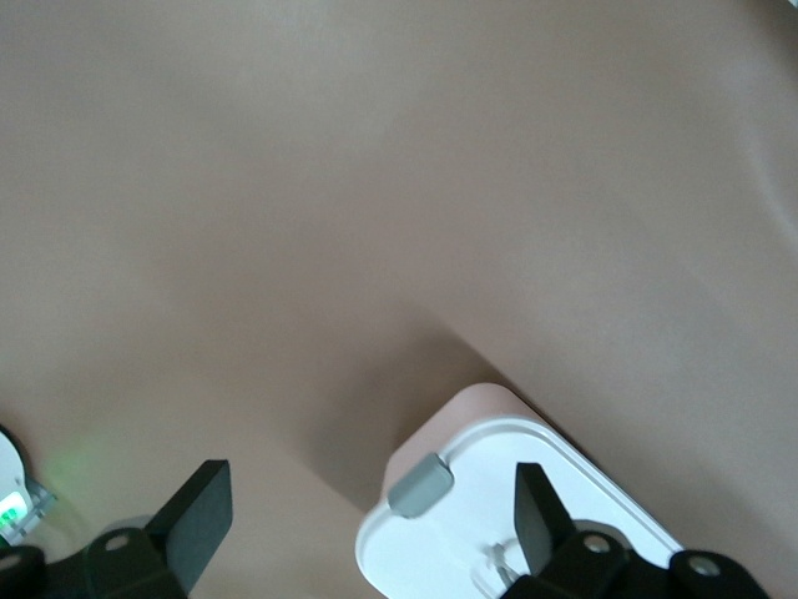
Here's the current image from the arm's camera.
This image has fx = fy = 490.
Question: Give the along-axis distance from the fingertip plane to the latch located at (x=418, y=484). A rough figure will do.
Answer: 10 in

Question: Is the latch located at (x=418, y=484) left or right of the robot hand?
Answer: Right

